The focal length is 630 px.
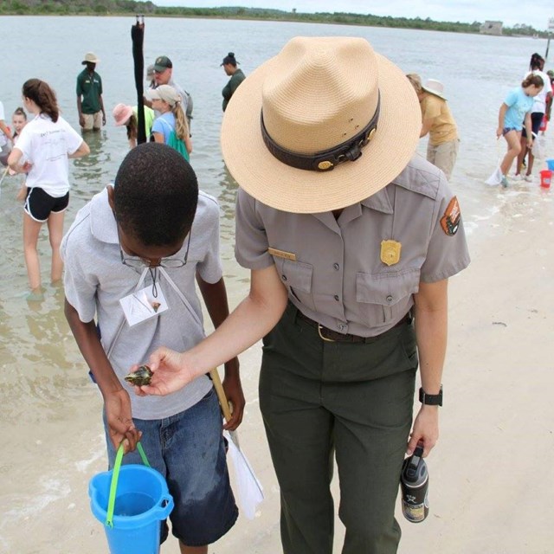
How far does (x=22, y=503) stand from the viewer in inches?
123

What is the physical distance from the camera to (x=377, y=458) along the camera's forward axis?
2141 mm

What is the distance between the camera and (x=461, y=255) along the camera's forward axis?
1951 mm

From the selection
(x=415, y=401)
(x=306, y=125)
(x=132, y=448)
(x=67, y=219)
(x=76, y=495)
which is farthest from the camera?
(x=67, y=219)

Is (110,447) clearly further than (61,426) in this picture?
No

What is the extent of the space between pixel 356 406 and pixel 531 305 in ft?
11.5

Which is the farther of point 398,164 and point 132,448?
point 132,448

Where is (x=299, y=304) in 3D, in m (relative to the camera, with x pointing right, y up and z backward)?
(0.08, -0.09, -2.14)

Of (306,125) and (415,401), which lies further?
(415,401)

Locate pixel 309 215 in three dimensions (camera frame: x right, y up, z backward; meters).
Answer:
(0.10, 0.19, -1.93)

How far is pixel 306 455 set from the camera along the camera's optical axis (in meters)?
2.32

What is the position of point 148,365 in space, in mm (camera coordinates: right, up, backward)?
(-404, -279, -1976)

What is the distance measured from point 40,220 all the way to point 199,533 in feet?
13.8

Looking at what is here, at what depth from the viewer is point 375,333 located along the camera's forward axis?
2.07 meters

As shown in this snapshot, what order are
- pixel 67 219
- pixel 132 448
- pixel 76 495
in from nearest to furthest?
pixel 132 448 → pixel 76 495 → pixel 67 219

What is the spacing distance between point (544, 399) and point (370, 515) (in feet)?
6.89

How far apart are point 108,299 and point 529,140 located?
9.65m

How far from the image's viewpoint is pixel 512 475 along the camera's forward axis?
10.5 feet

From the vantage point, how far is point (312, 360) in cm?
215

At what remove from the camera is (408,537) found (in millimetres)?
2865

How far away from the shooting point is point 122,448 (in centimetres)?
197

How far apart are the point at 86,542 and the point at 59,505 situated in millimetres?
326

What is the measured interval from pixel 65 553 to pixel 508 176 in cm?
975
